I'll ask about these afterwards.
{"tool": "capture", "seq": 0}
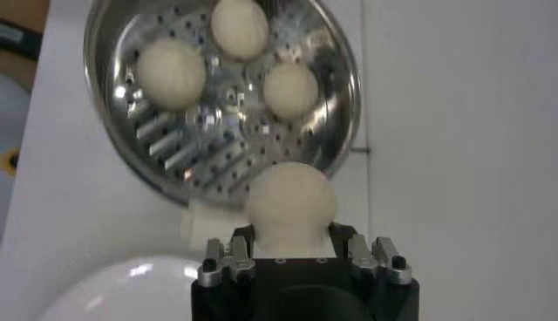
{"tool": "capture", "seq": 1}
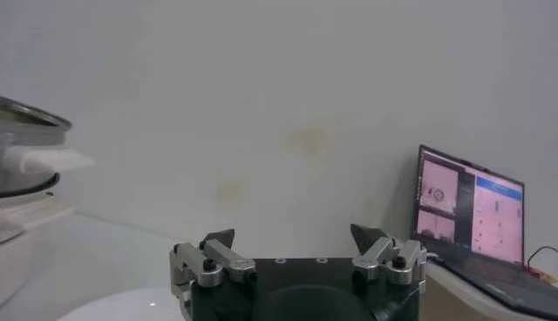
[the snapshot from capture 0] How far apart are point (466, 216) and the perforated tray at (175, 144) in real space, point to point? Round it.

about 17 inches

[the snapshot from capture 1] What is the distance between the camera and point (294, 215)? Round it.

about 29 inches

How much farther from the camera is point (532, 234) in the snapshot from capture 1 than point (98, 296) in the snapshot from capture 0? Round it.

19 inches

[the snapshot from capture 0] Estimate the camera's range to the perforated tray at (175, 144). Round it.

about 13 inches

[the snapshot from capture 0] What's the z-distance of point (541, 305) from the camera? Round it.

about 14 inches

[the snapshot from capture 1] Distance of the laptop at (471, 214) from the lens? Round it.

about 29 inches

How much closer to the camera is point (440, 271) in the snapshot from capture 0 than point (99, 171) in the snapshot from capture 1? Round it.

7 inches

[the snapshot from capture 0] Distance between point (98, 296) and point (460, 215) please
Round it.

about 21 inches

